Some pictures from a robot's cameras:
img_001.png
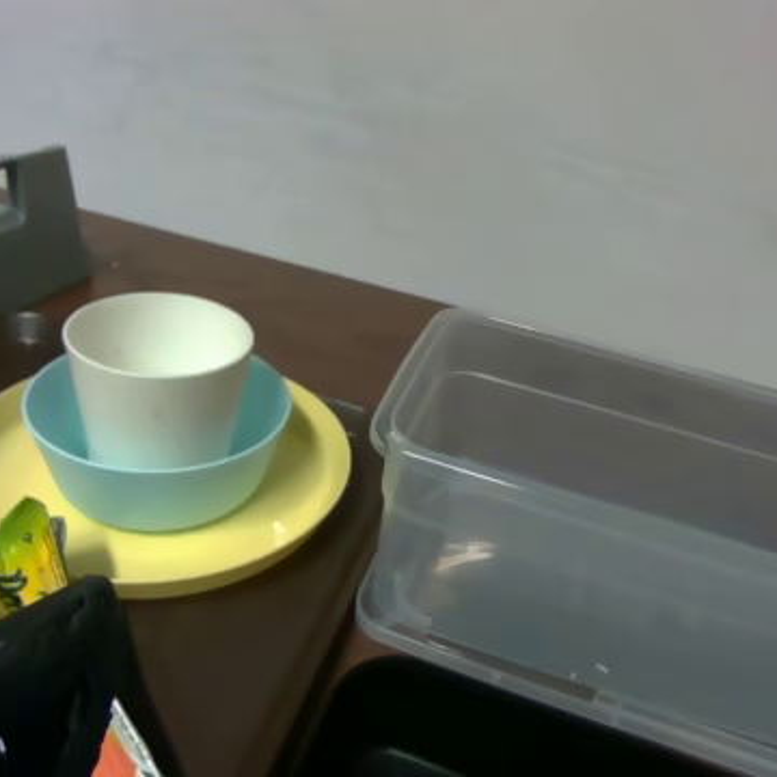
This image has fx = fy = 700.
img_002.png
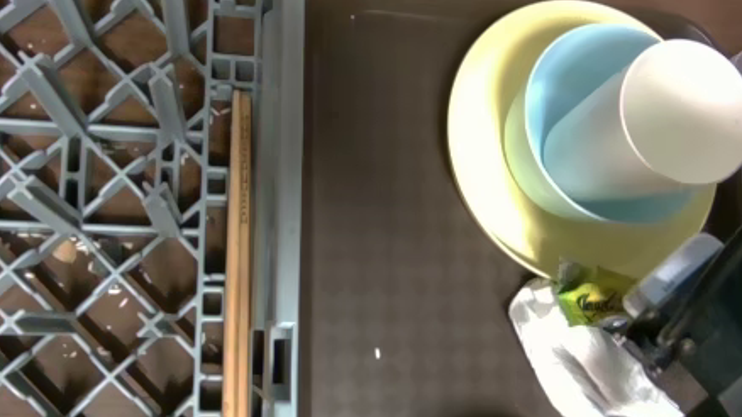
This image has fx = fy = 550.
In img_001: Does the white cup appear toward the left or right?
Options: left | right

left

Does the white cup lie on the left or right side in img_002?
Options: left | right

right

